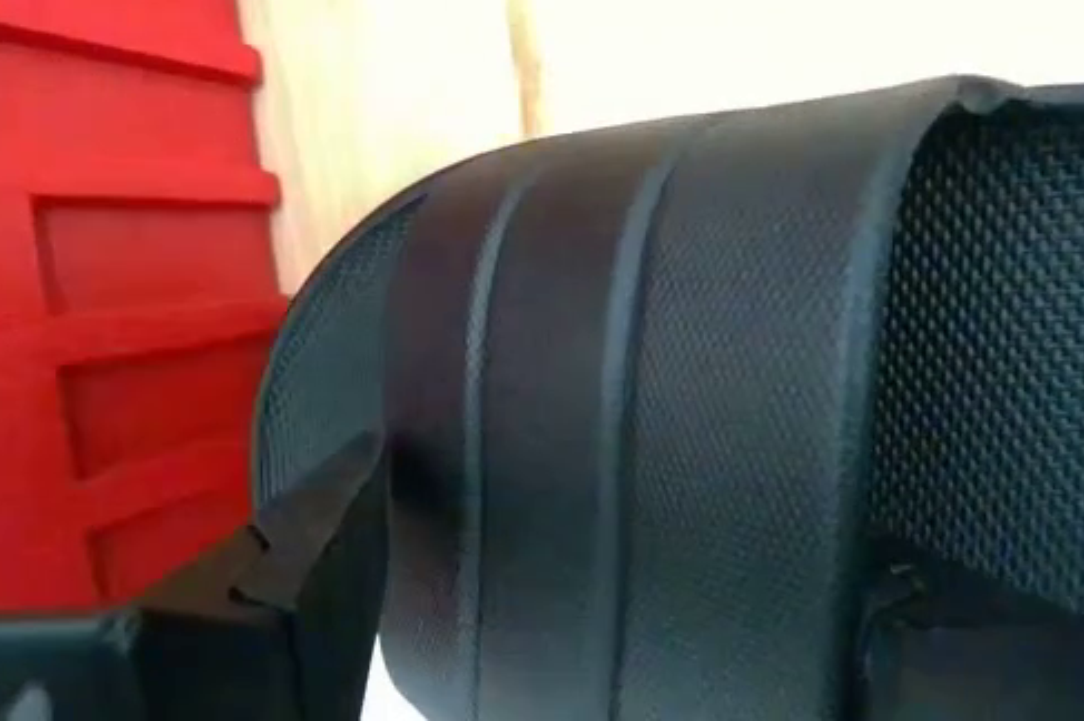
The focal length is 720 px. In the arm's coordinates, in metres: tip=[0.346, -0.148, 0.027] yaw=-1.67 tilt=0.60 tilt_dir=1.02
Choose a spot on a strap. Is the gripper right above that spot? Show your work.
Strap: at (671, 386)
Going straight down, the gripper lands at: (519, 452)
Offset right in the image ≈ 0.028 m
Offset up in the image ≈ 0.016 m
Image right, in the arm's axes = (cos(yaw), sin(yaw)) = (cos(-1.67), sin(-1.67)) = (-0.099, -0.995)
Image up, in the arm's axes = (-sin(yaw), cos(yaw)) = (0.995, -0.099)
Move = offset right × image right + offset up × image up = 0.028 × (-0.099, -0.995) + 0.016 × (0.995, -0.099) = (0.013, -0.029) m
Goal = tip + move = (0.346, -0.148) + (0.013, -0.029) = (0.359, -0.177) m
Distance to move = √(0.013² + (-0.029)²) = 0.032 m
Lined up (within 0.02 m)? 0.032 ≥ 0.02, so no
